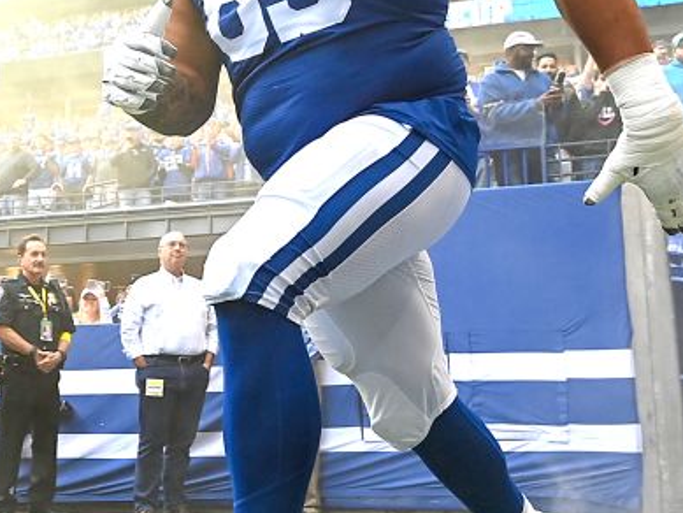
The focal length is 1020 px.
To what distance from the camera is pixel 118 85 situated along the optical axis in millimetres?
1273

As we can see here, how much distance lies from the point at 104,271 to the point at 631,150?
195 centimetres

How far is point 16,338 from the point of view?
9.56 feet

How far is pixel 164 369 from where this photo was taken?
3135mm

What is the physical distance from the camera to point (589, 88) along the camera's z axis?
261cm

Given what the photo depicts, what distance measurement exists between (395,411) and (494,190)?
1.66 m

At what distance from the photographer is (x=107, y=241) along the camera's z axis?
2.67 metres

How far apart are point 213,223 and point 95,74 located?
500 millimetres

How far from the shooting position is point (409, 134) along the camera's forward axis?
1126 mm

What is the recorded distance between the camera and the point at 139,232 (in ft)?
8.76

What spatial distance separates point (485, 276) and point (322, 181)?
6.70ft

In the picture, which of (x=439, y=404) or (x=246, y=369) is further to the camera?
(x=439, y=404)

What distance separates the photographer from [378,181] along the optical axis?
3.55ft

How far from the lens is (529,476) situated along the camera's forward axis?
3072 millimetres

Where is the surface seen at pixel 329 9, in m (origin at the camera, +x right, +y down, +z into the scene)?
(-0.02, -0.28, 1.14)

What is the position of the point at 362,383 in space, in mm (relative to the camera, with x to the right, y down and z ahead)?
(19, 158, 1330)

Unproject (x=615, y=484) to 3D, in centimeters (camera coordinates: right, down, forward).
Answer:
(74, 62, 304)

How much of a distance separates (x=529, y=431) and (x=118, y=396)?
1335 millimetres

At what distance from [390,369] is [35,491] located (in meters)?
2.21
